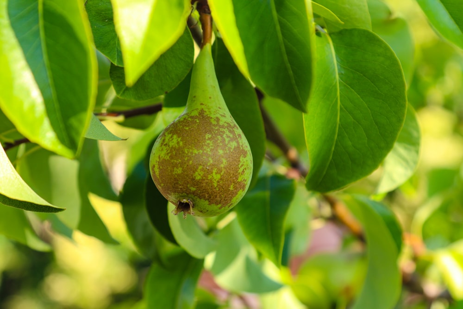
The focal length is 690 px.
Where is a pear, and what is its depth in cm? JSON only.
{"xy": [202, 149], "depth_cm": 29.4}
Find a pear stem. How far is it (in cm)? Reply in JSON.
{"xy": [206, 26], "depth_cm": 33.1}
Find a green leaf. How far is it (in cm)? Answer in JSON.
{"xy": [352, 108], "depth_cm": 32.7}
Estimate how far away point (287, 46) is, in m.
0.29
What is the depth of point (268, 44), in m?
0.29
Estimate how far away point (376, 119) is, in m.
0.32
